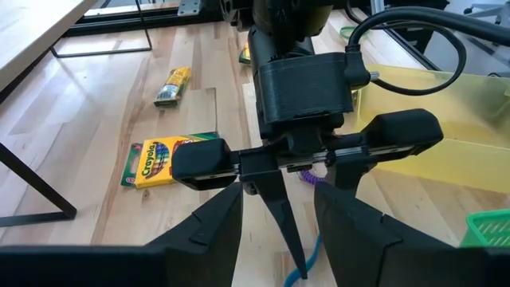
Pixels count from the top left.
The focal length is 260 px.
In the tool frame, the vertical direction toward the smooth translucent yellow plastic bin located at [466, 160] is down.
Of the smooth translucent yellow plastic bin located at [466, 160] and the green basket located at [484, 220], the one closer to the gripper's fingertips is the green basket.
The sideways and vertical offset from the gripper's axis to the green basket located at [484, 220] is 0.167 m to the right and 0.067 m down.
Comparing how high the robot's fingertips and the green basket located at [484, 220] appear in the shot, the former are higher.
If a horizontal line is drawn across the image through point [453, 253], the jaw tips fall above it.
